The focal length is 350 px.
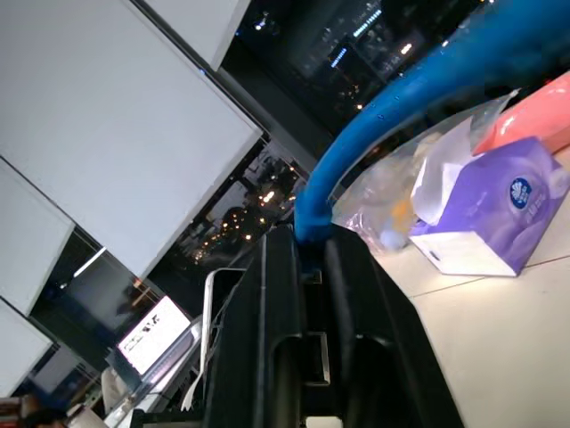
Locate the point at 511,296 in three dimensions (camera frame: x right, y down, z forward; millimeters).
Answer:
(189, 67, 283)

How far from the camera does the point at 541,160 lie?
31.8 cm

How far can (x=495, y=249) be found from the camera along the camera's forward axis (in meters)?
0.292

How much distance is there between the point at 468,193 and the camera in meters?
0.323

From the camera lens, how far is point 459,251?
0.327 meters

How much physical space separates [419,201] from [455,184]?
0.041 metres

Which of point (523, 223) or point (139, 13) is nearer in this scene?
point (523, 223)

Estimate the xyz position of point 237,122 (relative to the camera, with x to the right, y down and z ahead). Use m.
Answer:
(-0.126, -0.268, 1.030)

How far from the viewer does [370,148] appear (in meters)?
0.067

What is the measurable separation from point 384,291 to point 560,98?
1.559ft

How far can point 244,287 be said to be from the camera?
7.0 cm

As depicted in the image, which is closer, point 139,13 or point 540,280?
point 540,280

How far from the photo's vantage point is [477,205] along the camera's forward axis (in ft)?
0.984

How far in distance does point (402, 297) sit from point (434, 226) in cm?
30.2

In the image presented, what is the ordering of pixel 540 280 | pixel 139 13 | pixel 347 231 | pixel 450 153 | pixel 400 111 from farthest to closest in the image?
pixel 139 13, pixel 450 153, pixel 540 280, pixel 347 231, pixel 400 111

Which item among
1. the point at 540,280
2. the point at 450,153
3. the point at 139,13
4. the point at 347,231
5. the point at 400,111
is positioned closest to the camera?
the point at 400,111

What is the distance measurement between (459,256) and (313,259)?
0.972 ft

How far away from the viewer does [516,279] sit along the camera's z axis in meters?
0.292

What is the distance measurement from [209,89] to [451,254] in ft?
2.825

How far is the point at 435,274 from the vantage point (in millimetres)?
394

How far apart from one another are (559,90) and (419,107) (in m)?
0.479

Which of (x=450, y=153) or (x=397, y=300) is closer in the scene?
(x=397, y=300)

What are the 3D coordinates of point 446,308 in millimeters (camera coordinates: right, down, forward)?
(161, 91, 338)
